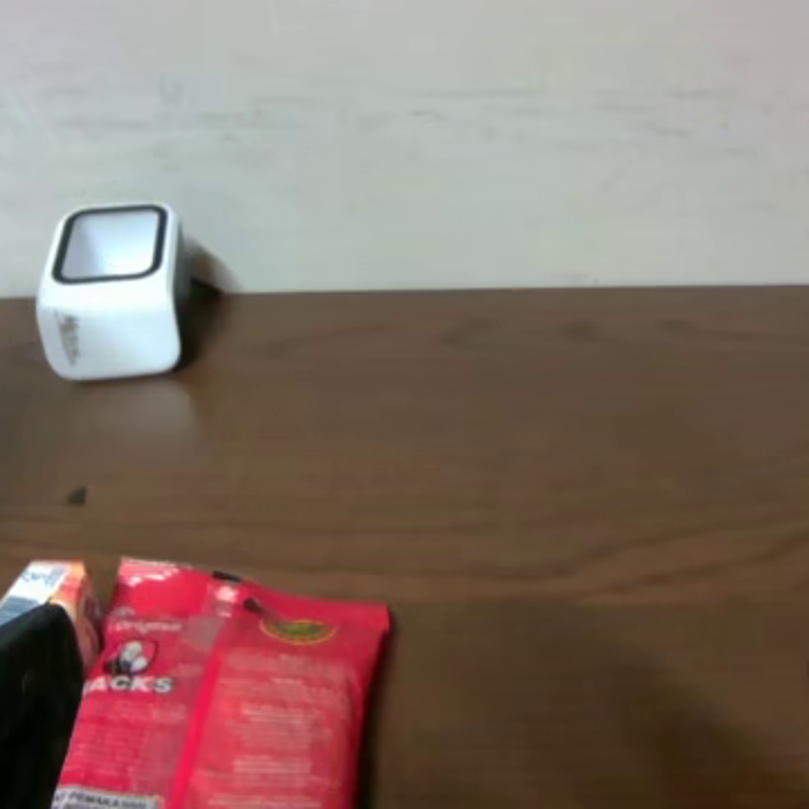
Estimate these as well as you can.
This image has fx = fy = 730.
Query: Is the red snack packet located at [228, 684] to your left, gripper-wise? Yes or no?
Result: Yes.
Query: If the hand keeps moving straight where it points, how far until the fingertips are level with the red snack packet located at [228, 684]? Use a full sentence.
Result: The axial distance from the jaws to the red snack packet located at [228, 684] is 0.108 metres.
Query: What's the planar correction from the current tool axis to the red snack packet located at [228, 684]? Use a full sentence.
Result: The in-plane displacement from the gripper axis to the red snack packet located at [228, 684] amounts to 0.069 metres to the left and 0.115 metres down.
